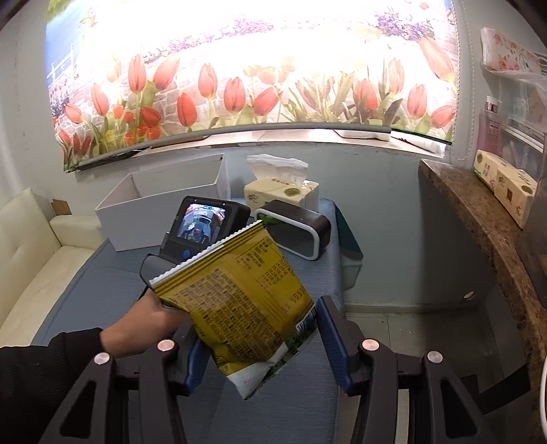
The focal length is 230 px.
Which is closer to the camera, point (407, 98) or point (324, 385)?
point (324, 385)

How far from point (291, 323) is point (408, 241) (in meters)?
0.723

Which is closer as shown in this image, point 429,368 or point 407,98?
point 429,368

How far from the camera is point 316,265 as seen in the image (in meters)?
0.375

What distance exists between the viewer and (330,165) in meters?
0.598

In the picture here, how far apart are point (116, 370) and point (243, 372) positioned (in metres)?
0.054

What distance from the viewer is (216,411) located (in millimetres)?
182

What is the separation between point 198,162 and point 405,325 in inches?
41.40

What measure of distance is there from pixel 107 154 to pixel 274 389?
84.5 cm

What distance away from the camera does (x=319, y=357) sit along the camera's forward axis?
0.239 m

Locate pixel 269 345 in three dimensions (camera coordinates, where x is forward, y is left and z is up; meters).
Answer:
(0.091, 0.001, -0.055)

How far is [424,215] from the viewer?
60.6cm

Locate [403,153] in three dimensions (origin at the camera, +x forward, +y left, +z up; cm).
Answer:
(53.3, -35.7, 19.7)

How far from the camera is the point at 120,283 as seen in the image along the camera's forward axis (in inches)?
14.08

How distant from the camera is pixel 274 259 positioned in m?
0.115

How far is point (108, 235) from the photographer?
0.416 meters

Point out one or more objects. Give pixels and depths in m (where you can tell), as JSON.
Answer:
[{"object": "cream sofa", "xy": [14, 254]}, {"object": "white box", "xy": [152, 217], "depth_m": 0.409}, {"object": "yellow snack bag", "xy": [241, 298], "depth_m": 0.090}]

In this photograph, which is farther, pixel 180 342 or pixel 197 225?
pixel 197 225
